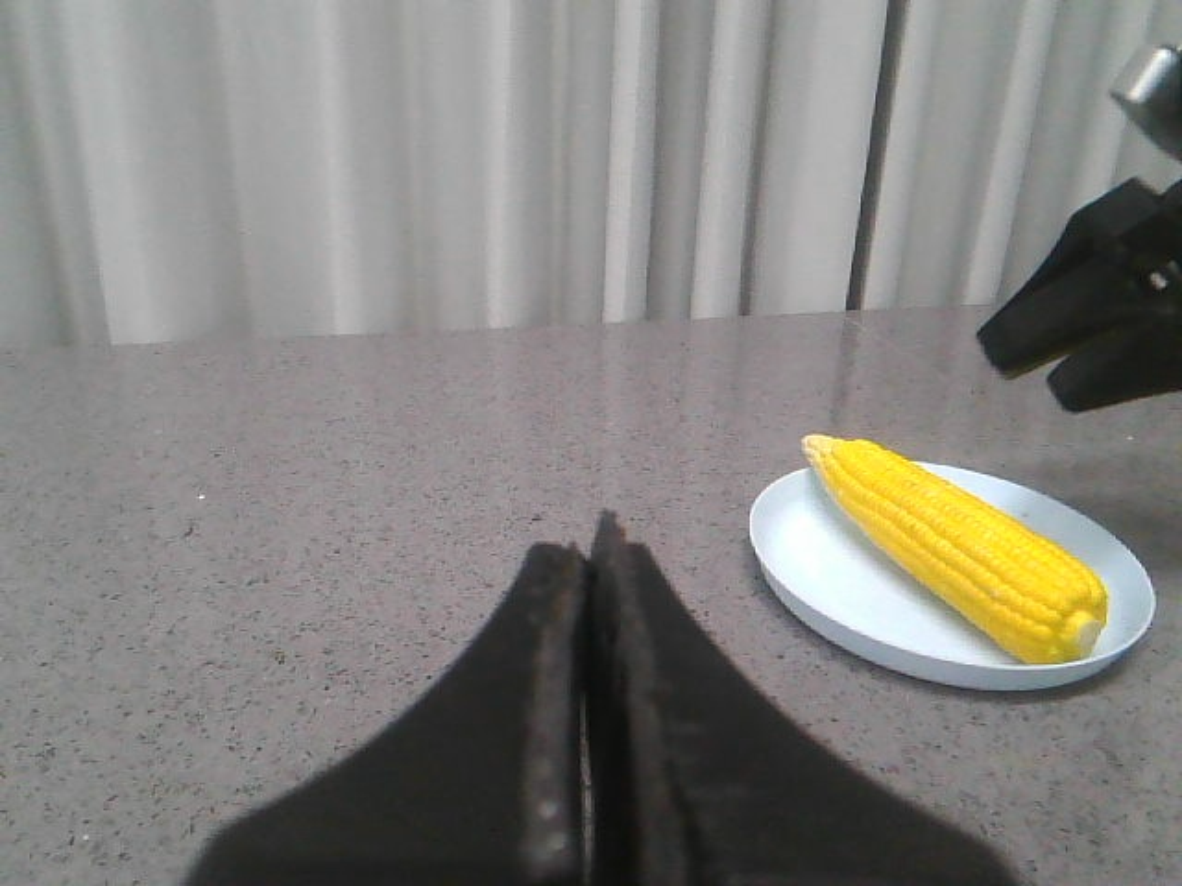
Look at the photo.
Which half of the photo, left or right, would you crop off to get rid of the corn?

Right

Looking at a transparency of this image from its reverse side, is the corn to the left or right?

Left

